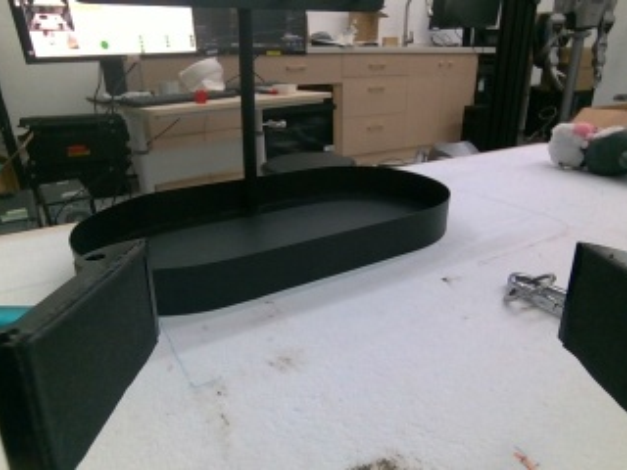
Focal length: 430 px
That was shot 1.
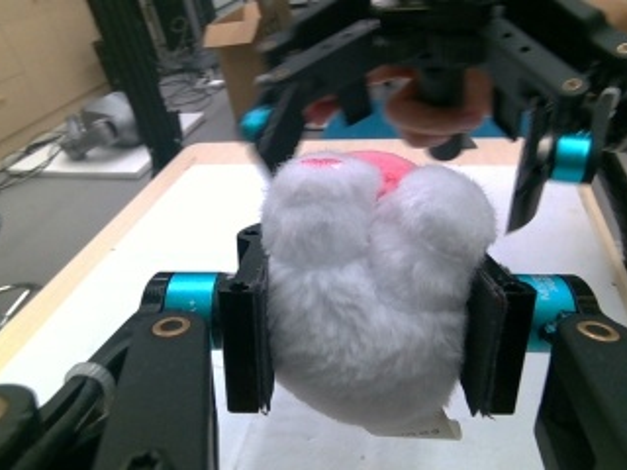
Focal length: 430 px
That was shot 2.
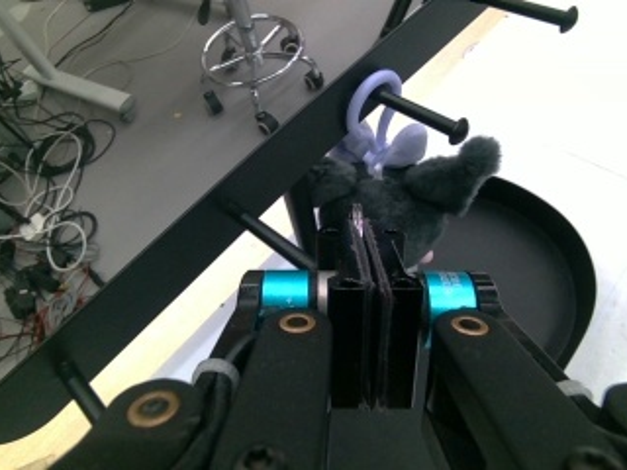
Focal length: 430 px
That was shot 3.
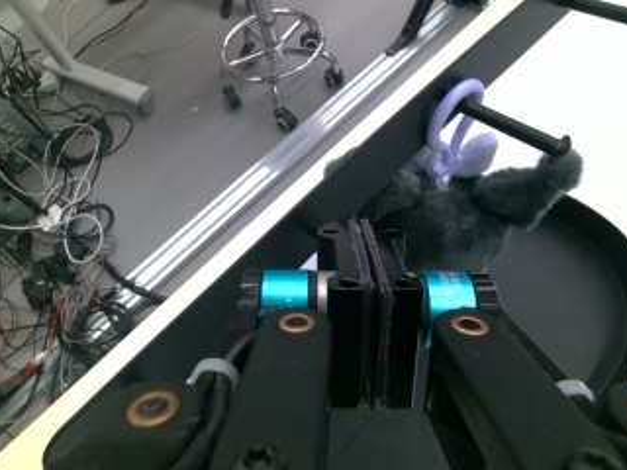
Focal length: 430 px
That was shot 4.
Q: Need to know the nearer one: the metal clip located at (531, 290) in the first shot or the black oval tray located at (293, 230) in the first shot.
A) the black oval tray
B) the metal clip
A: B)
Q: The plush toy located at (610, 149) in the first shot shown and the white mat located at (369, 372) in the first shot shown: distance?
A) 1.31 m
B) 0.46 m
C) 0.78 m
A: B)
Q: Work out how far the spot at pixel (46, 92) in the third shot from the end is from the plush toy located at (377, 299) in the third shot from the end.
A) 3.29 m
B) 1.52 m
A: A)
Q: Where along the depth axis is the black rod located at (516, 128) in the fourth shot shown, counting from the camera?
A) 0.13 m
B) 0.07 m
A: A)
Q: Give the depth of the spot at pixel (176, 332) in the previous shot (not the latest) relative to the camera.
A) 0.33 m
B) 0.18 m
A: A)
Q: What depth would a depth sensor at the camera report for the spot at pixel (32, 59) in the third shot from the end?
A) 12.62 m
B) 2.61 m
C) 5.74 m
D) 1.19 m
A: B)
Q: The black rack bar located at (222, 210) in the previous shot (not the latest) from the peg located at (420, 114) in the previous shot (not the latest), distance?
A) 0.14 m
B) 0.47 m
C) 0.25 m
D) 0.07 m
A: D)
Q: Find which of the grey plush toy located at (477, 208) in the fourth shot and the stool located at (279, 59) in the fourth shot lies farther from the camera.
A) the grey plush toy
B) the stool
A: B)
